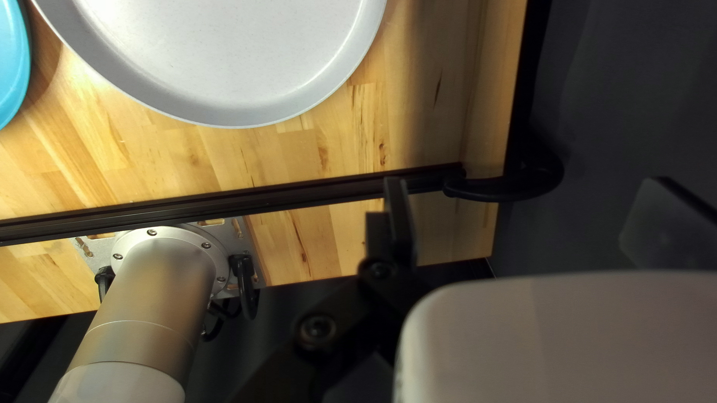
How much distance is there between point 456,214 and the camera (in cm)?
45.5

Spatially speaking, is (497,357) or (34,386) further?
(34,386)

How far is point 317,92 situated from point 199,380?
484 millimetres

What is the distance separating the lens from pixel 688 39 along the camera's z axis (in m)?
0.284

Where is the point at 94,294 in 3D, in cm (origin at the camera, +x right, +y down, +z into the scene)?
(-31.8, 11.6, 48.5)

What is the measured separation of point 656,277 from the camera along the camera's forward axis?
0.078 meters

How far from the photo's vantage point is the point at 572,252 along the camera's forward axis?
452 mm

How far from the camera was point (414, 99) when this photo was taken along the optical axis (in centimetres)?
36.5

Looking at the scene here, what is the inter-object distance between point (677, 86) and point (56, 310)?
2.257 feet

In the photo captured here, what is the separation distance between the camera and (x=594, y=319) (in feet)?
0.226

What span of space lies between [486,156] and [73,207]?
16.85 inches

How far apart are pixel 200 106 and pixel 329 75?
11.6 cm

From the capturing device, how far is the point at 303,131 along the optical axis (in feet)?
1.232

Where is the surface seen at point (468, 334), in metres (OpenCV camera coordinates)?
(0.020, 0.023, 0.069)

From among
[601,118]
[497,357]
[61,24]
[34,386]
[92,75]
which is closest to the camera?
[497,357]

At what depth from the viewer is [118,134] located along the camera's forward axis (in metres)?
0.361

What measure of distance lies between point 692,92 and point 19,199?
0.594 metres

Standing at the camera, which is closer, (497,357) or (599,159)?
(497,357)

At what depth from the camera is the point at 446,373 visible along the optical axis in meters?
0.064

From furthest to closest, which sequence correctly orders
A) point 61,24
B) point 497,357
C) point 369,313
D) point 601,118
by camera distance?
point 601,118
point 61,24
point 369,313
point 497,357

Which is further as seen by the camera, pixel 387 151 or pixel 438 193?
pixel 438 193

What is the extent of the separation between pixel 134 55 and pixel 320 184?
0.645 ft

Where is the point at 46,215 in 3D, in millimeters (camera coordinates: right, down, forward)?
(-316, 16, 406)
